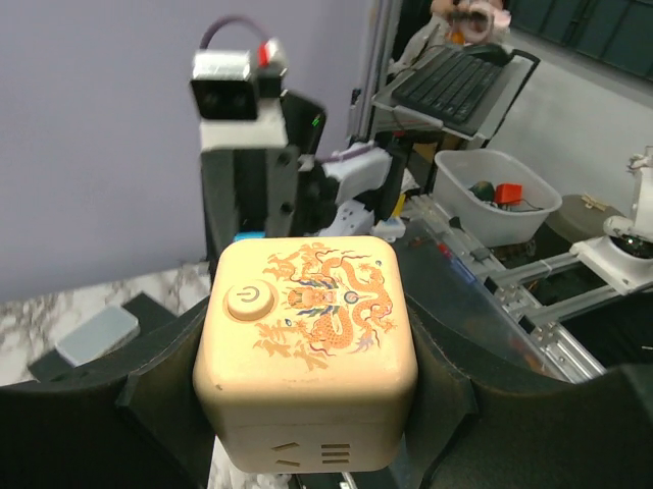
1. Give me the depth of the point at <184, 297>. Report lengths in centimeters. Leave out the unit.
75.0
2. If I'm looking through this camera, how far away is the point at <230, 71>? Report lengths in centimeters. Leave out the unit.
24.5
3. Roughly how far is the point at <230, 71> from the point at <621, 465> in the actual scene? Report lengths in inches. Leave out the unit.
10.3
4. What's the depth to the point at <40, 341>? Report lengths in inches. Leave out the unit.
25.5
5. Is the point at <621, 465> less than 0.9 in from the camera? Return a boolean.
False
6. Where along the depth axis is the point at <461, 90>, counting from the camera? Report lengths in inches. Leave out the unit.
26.8
